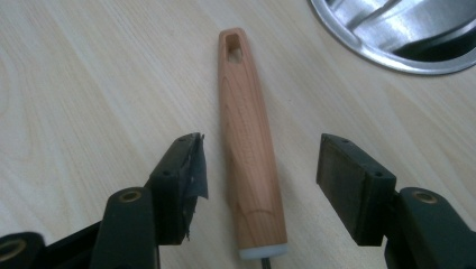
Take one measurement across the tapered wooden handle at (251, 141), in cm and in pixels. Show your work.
Physical span ≈ 2.3 cm
Edge pixels: (224, 146), (271, 139)
Span in pixels = √((271 - 224)² + (146 - 139)²) = 48 px
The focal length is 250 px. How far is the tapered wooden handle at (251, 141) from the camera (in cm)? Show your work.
Depth = focal length × physical span / span in pixels = 250 × 2.3 / 48 = 12.0 cm
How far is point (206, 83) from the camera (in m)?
0.143
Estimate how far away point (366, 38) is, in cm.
15.9
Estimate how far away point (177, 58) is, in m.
0.146
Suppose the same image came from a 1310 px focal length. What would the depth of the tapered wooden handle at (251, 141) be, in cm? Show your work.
Depth = focal length × physical span / span in pixels = 1310 × 2.3 / 48 = 62.8 cm
